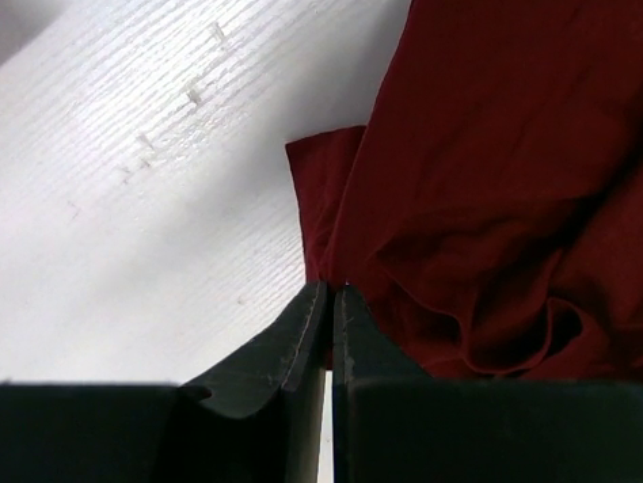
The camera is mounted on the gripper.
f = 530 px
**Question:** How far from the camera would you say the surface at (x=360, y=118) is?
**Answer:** 9.5 inches

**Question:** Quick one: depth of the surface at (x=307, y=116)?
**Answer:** 9.5 inches

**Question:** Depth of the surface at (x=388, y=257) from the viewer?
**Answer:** 9.7 inches

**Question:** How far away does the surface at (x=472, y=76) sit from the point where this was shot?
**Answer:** 9.0 inches

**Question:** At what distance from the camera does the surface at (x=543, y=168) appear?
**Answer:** 9.6 inches

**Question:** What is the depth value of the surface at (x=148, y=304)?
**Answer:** 10.6 inches

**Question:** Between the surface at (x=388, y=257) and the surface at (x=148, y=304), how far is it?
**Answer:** 4.8 inches

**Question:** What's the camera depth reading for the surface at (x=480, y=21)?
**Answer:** 8.7 inches

